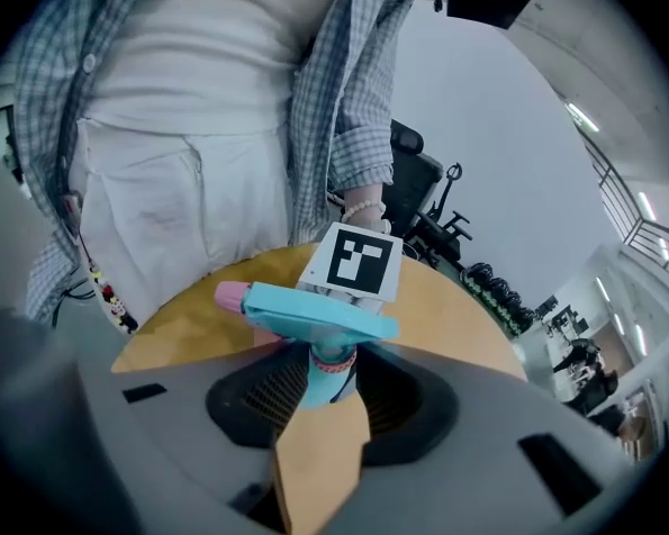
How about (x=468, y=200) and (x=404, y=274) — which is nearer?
(x=404, y=274)

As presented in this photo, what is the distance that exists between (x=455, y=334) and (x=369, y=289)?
0.40m

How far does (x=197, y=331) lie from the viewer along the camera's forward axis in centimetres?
19.0

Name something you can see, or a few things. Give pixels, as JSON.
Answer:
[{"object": "office chair", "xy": [416, 189]}, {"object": "pink nozzle", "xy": [231, 297]}]

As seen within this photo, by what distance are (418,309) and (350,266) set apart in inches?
12.71

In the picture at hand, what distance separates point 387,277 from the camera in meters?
0.16

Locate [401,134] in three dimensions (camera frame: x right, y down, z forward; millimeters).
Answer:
(513, -988, 1014)

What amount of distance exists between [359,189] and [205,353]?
306 mm

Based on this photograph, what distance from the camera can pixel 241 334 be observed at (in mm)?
212

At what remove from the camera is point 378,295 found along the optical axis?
0.16 metres

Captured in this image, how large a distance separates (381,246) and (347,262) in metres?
0.03

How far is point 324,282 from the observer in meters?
0.16

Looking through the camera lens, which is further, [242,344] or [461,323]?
[461,323]

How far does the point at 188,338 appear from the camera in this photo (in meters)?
0.18

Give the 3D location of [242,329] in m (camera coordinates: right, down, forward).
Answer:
(-0.130, 0.090, 0.216)

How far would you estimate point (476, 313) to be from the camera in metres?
0.48

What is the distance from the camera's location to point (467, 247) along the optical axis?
2.15 m

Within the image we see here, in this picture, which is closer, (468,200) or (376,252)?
(376,252)
